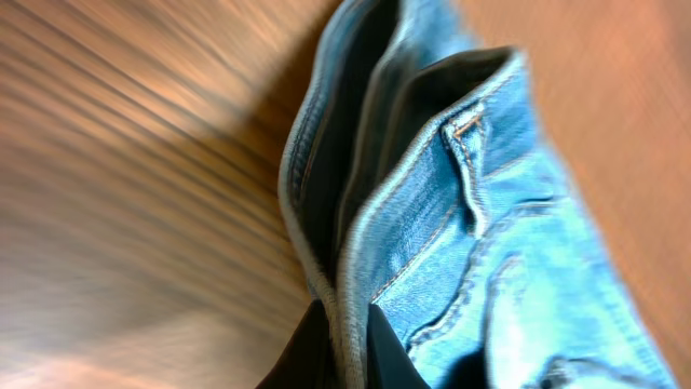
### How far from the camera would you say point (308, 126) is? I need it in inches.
Around 5.4 in

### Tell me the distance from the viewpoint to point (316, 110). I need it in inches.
Around 5.4 in

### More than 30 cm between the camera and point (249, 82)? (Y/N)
N

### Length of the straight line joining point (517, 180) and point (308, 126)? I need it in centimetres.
Around 13.5 cm

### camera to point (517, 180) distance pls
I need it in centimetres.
Around 20.5 cm

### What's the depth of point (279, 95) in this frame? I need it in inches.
Around 5.5 in

